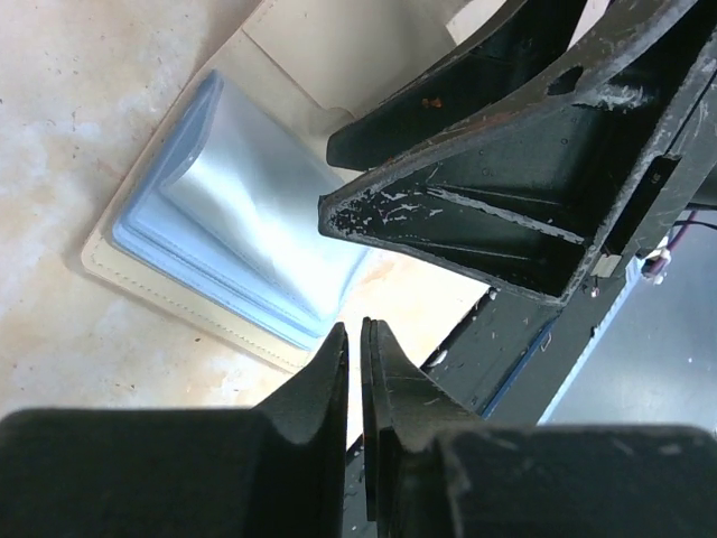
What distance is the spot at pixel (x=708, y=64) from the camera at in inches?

Close to 4.0 in.

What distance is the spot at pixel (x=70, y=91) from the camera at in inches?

Close to 6.0 in.

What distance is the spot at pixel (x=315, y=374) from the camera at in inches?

Close to 4.0 in.

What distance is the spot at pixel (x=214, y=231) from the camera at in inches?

Close to 6.8 in.

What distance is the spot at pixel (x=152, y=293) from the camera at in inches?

Close to 6.9 in.

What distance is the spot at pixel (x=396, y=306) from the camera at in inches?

Close to 10.0 in.

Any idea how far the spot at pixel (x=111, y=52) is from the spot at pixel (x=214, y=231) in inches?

I get 2.6 in.

